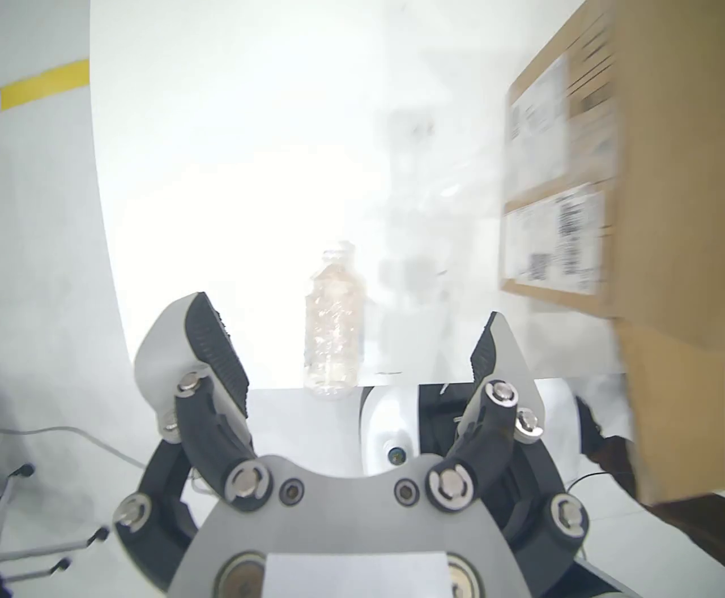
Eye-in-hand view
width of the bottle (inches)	2.7
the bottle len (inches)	7.0
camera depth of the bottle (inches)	11.9
